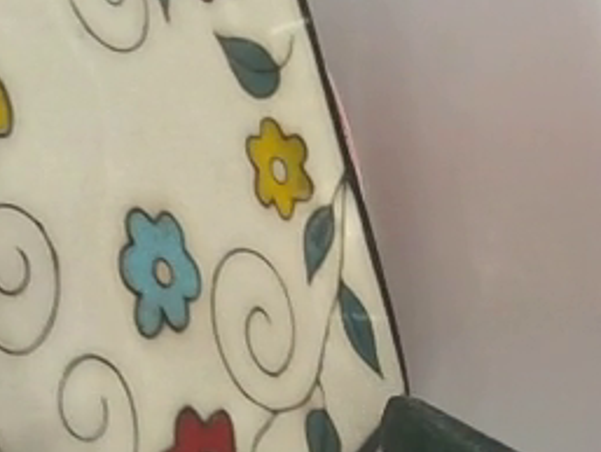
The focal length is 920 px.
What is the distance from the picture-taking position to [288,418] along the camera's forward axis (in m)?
0.289

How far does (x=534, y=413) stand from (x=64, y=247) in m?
0.176

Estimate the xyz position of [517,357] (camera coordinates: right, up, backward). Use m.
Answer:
(0.073, -0.045, -0.330)

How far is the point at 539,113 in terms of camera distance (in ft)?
1.071

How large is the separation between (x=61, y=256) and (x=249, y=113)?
0.347ft

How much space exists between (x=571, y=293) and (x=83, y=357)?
0.566 ft

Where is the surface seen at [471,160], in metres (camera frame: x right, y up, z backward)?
(0.058, 0.022, -0.343)

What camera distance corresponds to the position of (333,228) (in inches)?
13.20

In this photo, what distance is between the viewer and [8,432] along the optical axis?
0.191m

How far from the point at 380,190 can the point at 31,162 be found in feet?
0.577

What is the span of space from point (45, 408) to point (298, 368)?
11.4cm

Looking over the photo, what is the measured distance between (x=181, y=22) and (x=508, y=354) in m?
0.159

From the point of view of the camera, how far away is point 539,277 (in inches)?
12.91

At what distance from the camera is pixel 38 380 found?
20.4 centimetres

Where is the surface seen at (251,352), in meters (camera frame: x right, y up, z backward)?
(-0.015, -0.039, -0.283)

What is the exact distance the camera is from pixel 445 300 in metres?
0.351

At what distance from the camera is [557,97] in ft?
1.057

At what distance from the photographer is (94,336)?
0.225m
